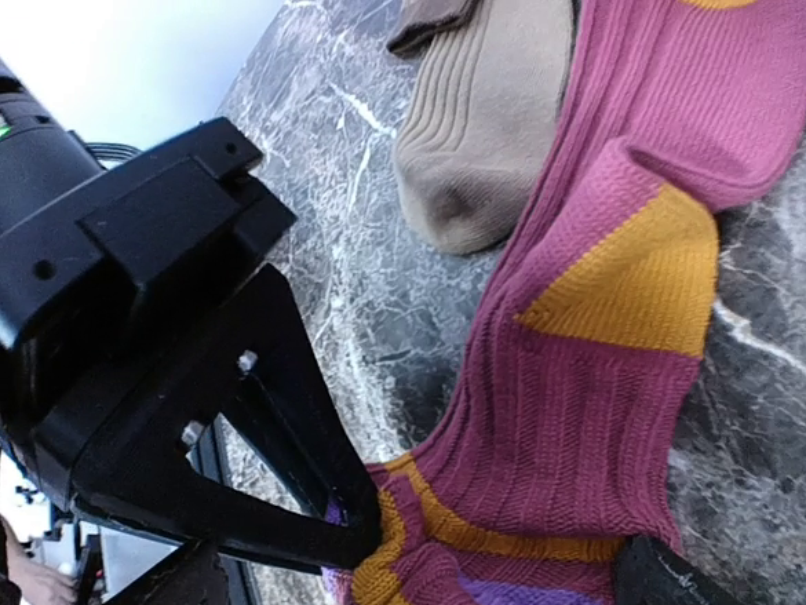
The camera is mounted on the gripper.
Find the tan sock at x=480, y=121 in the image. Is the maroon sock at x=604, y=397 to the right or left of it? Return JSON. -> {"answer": "right"}
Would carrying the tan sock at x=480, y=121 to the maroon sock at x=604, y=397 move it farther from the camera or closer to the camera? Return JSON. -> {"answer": "closer"}
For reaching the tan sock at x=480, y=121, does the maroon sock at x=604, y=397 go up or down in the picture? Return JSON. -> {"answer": "up"}
